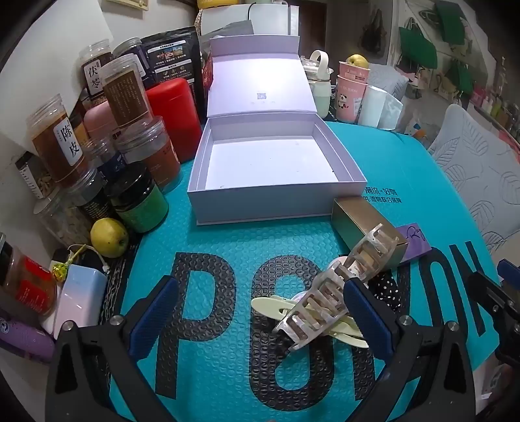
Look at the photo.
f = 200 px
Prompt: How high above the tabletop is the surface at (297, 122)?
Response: 3.7 cm

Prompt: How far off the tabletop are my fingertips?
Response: 7.9 cm

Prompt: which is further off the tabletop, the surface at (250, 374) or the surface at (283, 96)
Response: the surface at (283, 96)

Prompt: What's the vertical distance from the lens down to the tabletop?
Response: 20.3 cm

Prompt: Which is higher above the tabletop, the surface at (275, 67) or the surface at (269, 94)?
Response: the surface at (275, 67)

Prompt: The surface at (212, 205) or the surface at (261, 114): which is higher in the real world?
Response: the surface at (261, 114)

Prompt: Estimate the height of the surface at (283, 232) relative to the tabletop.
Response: 0.0 cm

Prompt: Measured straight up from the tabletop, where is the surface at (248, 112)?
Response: 6.2 cm

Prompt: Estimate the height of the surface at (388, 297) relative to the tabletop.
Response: 2.1 cm

